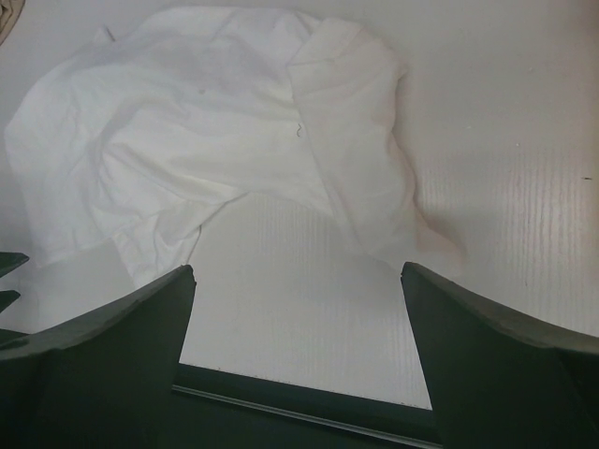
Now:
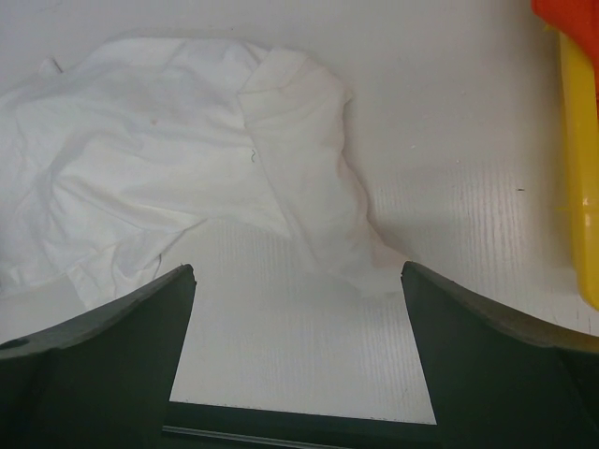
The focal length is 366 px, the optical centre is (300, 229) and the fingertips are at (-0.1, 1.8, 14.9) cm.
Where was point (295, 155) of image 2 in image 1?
[343, 131]
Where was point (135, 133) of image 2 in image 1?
[183, 103]
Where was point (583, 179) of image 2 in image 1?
out of view
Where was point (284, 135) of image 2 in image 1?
[332, 109]
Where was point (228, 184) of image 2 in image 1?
[272, 158]
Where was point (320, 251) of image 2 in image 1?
[362, 231]
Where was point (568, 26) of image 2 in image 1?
out of view
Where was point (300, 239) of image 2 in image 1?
[342, 218]
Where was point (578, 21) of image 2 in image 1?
out of view
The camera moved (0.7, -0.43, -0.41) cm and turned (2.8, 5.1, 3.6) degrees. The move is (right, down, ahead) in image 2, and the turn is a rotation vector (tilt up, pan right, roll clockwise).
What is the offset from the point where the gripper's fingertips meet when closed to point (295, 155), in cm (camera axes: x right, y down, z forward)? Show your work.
Same point in image 1: (343, 131)
Lens distortion: small
Corrected for the turn = (343, 131) rotated by (-2.8, -5.1, -3.6) degrees = (304, 149)
Parallax in x = 304 - 295 = 9 px, too small to triangulate
Depth ≈ 27.3 cm
Right of the camera = (x - centre x) · depth / focal length = (295 - 300) · 27.3 / 366 = -0.4 cm
Down from the camera = (y - centre y) · depth / focal length = (155 - 229) · 27.3 / 366 = -5.5 cm
Offset = (right, down, depth) - fingertips = (-0.4, -5.5, 27.3) - (-0.1, 1.8, 14.9) = (-0.3, -7.3, 12.4) cm
If I closed now, would that point be between the fingertips? no
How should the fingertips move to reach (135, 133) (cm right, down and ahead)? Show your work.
Same point in image 1: (183, 103)
Lens distortion: small
Corrected for the turn = (183, 103) rotated by (-2.8, -5.1, -3.6) degrees = (141, 127)
Parallax in x = 141 - 135 = 6 px, too small to triangulate
Depth ≈ 33.6 cm
Right of the camera ≈ -15.3 cm
Down from the camera ≈ -8.9 cm
Offset = (right, down, depth) - fingertips = (-15.3, -8.9, 33.6) - (-0.1, 1.8, 14.9) = (-15.2, -10.7, 18.7) cm
If I closed now, would that point be between the fingertips? no
